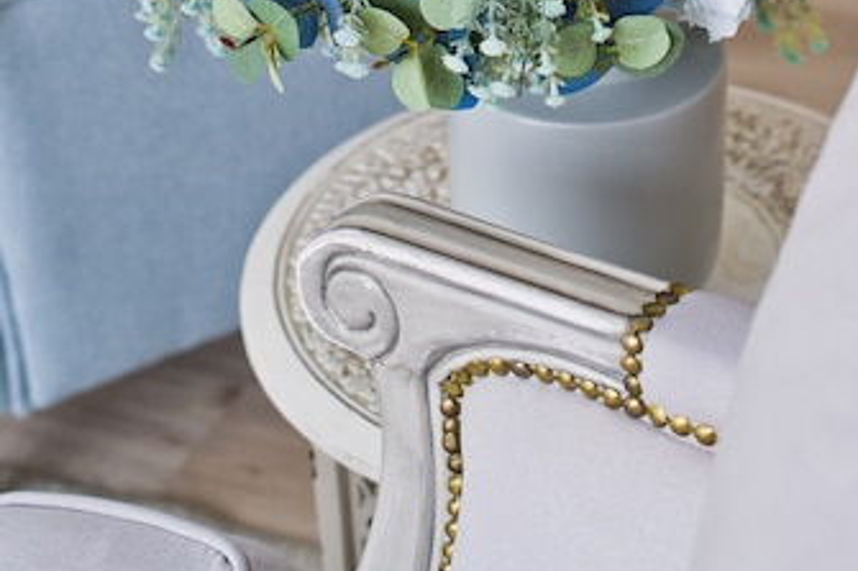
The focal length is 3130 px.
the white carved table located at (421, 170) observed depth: 1.92 m
